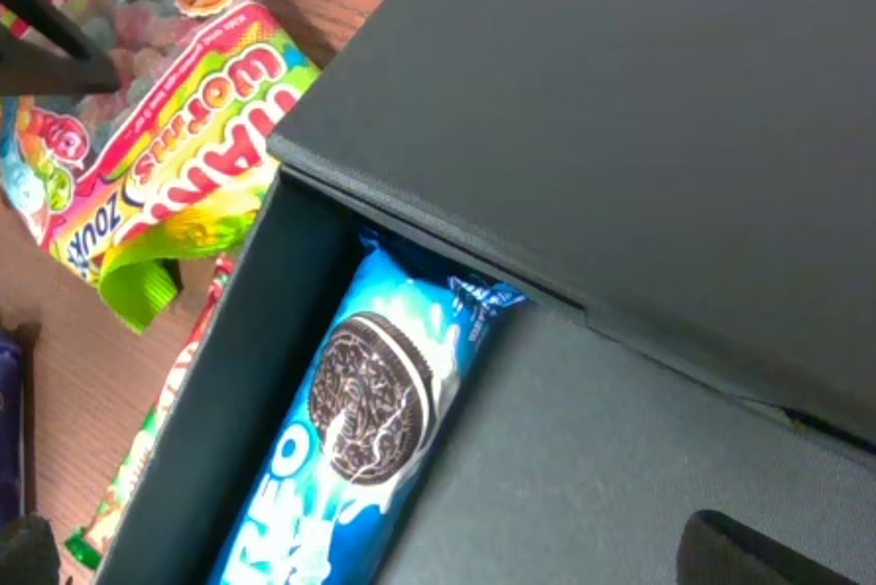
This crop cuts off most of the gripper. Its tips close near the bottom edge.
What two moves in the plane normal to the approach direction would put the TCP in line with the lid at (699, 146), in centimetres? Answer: right: 7.3 centimeters, then up: 5.0 centimeters
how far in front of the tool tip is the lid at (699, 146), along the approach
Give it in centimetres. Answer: 6.9 centimeters
